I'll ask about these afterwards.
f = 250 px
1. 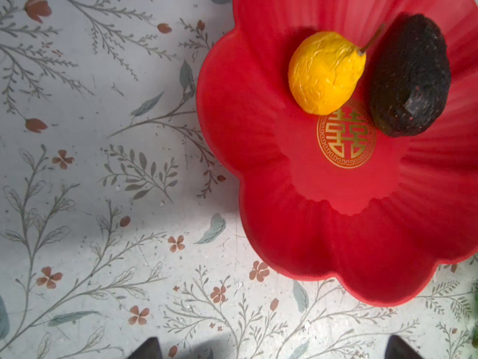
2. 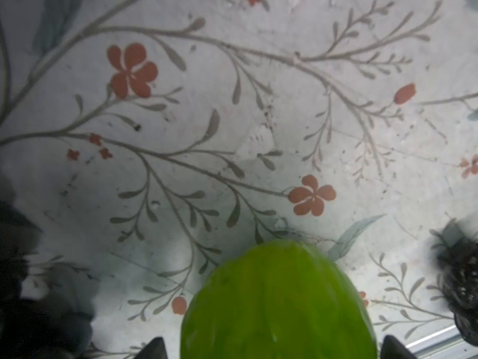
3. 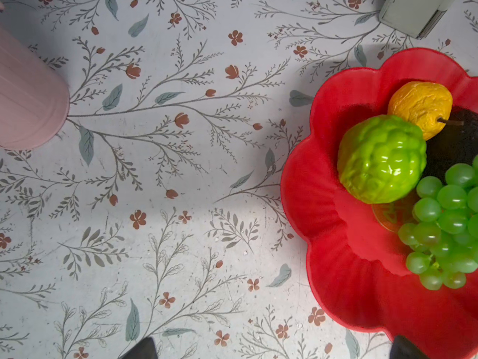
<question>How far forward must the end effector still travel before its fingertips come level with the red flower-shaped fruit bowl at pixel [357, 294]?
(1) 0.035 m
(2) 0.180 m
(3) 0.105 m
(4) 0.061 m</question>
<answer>(3) 0.105 m</answer>
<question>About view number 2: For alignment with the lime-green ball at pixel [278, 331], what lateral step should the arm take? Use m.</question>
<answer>Right by 0.002 m.</answer>
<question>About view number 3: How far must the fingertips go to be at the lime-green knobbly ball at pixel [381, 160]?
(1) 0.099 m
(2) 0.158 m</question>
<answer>(2) 0.158 m</answer>
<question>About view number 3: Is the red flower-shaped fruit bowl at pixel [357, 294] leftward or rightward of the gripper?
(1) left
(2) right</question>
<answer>(2) right</answer>
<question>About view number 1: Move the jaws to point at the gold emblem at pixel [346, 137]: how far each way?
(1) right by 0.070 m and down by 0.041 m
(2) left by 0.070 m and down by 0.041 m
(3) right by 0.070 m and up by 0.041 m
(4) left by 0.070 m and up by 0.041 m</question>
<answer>(3) right by 0.070 m and up by 0.041 m</answer>
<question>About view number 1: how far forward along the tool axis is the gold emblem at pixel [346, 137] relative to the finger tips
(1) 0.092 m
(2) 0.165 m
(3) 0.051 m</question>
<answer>(2) 0.165 m</answer>
